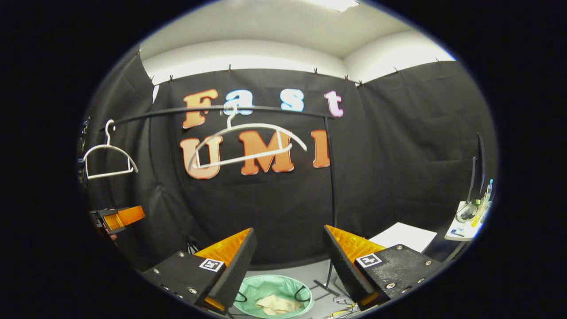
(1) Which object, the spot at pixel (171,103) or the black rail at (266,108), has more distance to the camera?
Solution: The spot at pixel (171,103).
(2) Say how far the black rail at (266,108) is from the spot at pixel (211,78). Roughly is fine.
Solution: Approx. 909 mm.
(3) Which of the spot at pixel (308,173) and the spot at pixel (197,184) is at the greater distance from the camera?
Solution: The spot at pixel (308,173).
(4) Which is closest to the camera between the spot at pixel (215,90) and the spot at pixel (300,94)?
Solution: The spot at pixel (215,90).
